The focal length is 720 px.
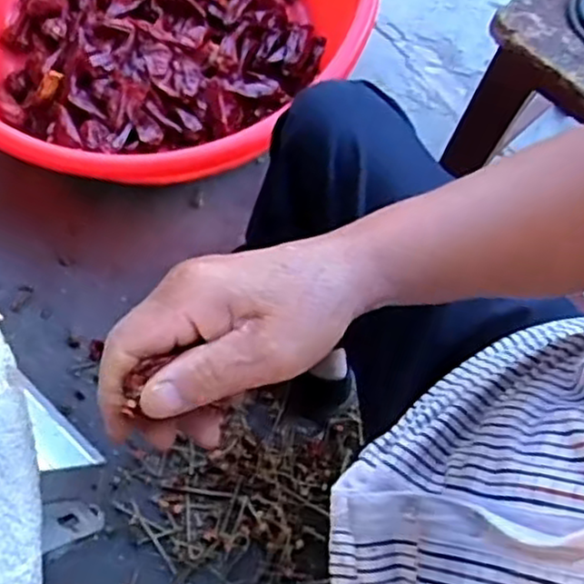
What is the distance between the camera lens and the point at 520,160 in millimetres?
370

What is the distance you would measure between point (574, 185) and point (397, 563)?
0.761 ft

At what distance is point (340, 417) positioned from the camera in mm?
890

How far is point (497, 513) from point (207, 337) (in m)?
0.16

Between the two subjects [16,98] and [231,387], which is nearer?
[231,387]

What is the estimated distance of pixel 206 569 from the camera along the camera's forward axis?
0.85 meters

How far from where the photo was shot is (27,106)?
38.11 inches

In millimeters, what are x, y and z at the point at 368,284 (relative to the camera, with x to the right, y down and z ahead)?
(36, -3, 338)

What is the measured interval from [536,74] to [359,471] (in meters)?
0.32

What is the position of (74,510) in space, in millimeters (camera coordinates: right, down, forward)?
(-180, 181, 611)

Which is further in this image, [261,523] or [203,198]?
[203,198]

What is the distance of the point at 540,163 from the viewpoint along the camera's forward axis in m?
0.37

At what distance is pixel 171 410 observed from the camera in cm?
31.6

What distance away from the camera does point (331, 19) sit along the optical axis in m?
0.93

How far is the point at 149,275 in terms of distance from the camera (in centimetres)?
98.3

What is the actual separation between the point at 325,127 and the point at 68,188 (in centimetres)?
54.9

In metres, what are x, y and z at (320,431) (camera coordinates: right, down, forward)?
(0.035, 0.170, 0.890)

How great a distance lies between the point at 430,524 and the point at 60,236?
737 millimetres

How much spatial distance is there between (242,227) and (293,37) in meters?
0.27

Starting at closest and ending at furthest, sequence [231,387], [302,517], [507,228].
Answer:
[231,387]
[507,228]
[302,517]

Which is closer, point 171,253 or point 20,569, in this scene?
point 20,569

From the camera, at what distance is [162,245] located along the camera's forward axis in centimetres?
99.3

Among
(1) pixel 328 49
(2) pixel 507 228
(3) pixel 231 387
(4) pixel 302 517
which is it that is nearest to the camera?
(3) pixel 231 387
